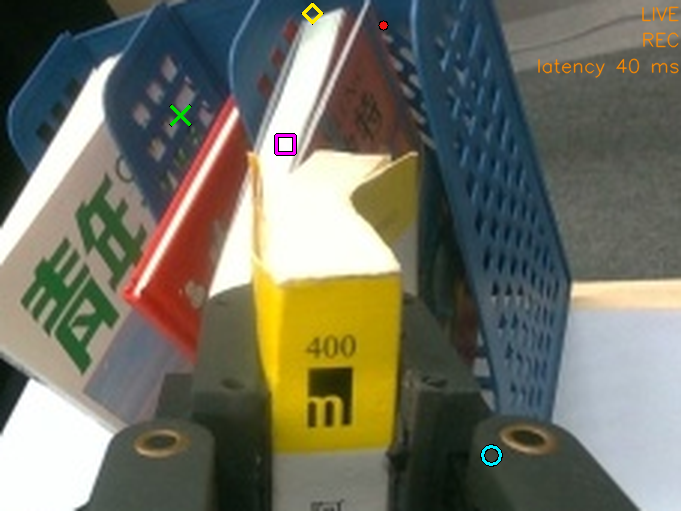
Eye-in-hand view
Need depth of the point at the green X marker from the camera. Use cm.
36.6
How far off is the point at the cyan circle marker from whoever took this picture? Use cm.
7.2
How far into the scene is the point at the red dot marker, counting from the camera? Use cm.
33.4
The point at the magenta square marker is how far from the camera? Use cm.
27.1
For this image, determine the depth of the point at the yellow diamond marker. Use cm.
33.3
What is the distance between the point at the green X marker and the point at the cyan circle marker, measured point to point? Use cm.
32.9
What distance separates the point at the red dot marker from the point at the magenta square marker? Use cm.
10.3
